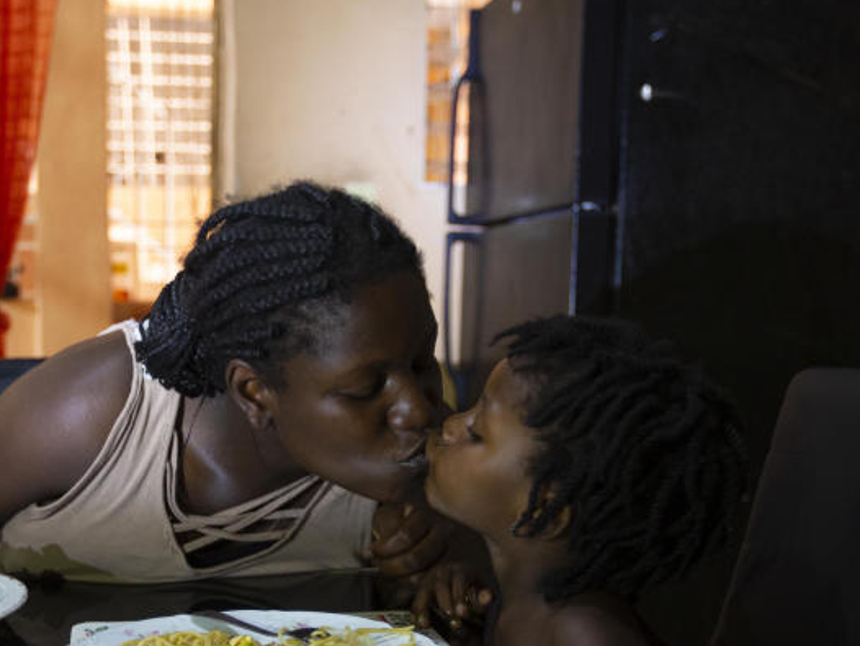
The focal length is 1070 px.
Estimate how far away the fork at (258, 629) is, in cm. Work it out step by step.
Opposite edges: (191, 614), (312, 637)
True size ~ 12.0 cm
Size in pixels = sqrt((312 - 191)**2 + (637 - 614)**2) = 123 px
Distance = focal length * true size / size in pixels = 1070 * 12.0 / 123 = 104.4 cm
